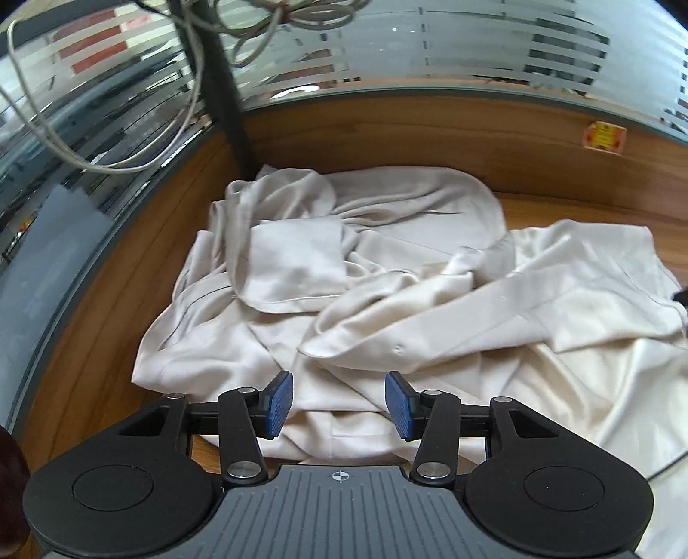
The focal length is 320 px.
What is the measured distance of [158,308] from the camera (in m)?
0.27

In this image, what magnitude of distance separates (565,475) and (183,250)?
1.117 feet

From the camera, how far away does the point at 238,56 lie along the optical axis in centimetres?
26.4

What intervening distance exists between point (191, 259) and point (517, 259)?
33.1 cm

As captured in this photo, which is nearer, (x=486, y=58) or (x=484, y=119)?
(x=486, y=58)

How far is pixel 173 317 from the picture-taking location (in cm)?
26.7

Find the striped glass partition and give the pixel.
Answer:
(430, 47)

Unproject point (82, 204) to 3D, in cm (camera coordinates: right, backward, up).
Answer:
(-22.2, -19.7, 7.3)

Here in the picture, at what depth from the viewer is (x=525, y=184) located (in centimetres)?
36.3

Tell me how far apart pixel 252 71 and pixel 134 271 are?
269mm

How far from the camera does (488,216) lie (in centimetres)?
35.1

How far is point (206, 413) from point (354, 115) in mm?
364

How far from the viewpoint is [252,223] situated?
310 mm

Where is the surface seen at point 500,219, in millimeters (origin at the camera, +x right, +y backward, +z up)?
(186, -338, 84)

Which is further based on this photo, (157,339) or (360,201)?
(360,201)

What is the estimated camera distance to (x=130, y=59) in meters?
0.21

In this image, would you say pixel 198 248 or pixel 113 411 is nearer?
pixel 113 411

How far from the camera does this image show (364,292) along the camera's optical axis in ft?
0.83

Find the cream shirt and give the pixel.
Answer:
(387, 301)
